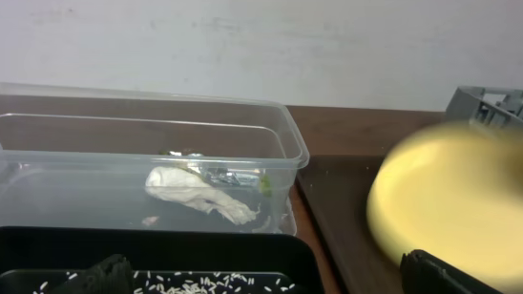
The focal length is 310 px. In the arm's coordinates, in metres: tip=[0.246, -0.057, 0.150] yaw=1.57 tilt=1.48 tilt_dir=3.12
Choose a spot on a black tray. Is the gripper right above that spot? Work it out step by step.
Black tray: pixel (12, 258)
Going straight down, the gripper lands: below the image
Error right in the image ≈ -0.181 m
Error up in the image ≈ 0.105 m
Image right, in the arm's axes = (cos(yaw), sin(yaw)) = (cos(1.57), sin(1.57)) = (0.001, 1.000)
Image up, in the arm's axes = (-sin(yaw), cos(yaw)) = (-1.000, 0.001)
Move = error right × image right + error up × image up = -0.181 × (0.001, 1.000) + 0.105 × (-1.000, 0.001) = (-0.105, -0.181) m
Target = tip + move = (0.246, -0.057) + (-0.105, -0.181) = (0.141, -0.238) m
Distance to move = √((-0.105)² + (-0.181)²) = 0.209 m
Lined up (within 0.02 m)? 0.209 ≥ 0.02, so no
